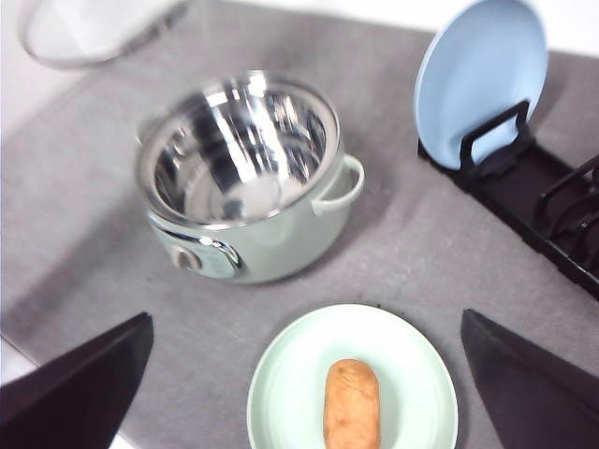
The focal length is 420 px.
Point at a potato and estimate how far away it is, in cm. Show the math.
Location: (352, 404)
Opposite edges: (325, 404), (379, 404)
Span in pixels = 379 - 325 = 54 px
Physical span ≈ 4.9 cm
Distance = focal length · physical span / span in pixels = 420 · 4.9 / 54 = 38.1 cm
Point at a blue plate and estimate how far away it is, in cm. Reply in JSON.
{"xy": [479, 79], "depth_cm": 53.0}
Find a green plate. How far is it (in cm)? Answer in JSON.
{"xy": [290, 374], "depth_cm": 44.7}
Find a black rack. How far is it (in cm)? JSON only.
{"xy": [524, 192], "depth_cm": 53.2}
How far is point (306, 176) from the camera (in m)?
0.56
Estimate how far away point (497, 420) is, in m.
0.10
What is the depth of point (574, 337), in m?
0.43
